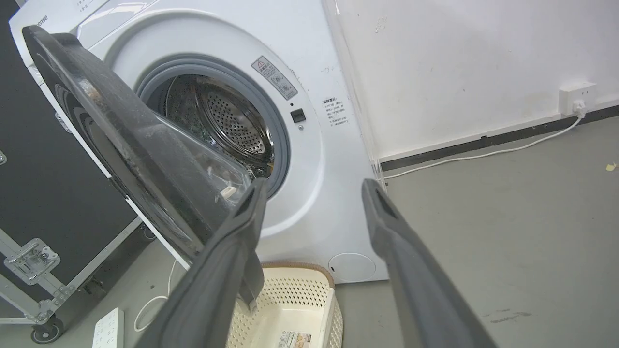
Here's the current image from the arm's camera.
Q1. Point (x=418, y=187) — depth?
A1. 86.4 cm

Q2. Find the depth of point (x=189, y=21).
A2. 36.7 cm

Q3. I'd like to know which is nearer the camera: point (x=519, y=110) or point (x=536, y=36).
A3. point (x=536, y=36)

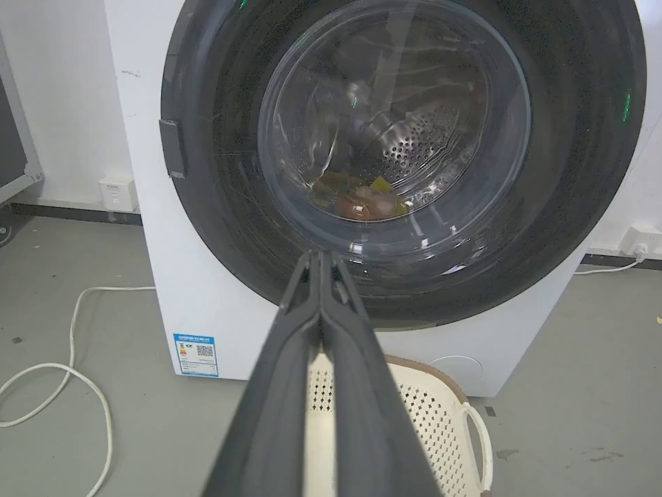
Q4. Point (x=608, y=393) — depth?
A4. 72.0 cm

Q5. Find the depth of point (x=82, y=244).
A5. 96.0 cm

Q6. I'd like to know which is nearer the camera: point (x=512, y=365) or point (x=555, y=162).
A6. point (x=555, y=162)

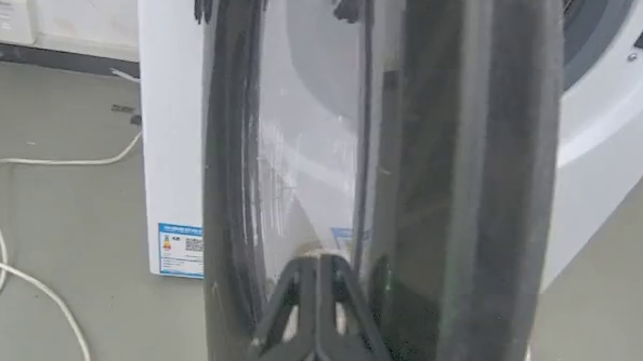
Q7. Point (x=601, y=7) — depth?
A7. 54.1 cm

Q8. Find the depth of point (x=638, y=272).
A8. 101.3 cm

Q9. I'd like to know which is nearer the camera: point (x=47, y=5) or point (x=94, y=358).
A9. point (x=94, y=358)

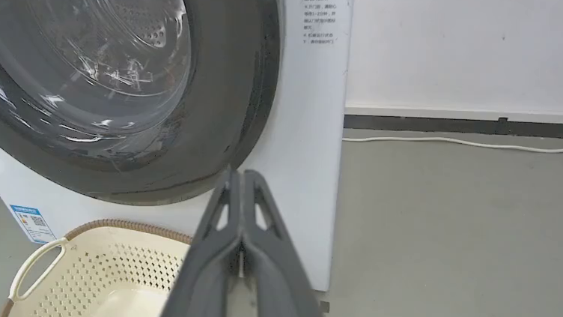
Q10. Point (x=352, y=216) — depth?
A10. 79.5 cm

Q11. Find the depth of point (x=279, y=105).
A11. 41.5 cm

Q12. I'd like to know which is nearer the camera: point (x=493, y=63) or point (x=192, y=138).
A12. point (x=192, y=138)

